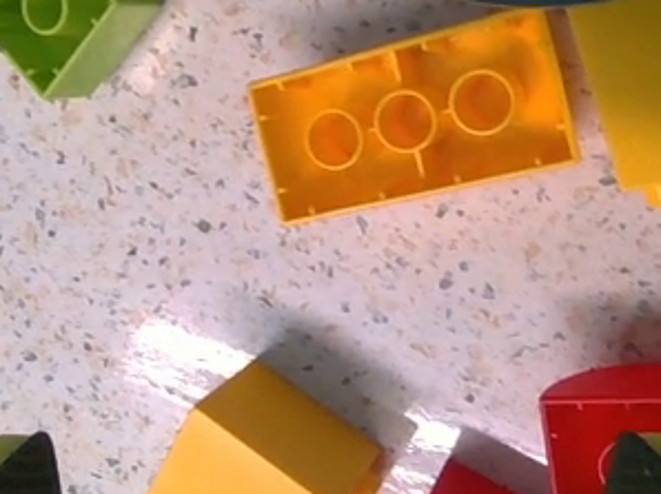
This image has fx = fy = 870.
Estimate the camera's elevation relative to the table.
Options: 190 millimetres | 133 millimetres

190 millimetres

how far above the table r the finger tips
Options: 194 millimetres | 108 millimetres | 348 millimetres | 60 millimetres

108 millimetres

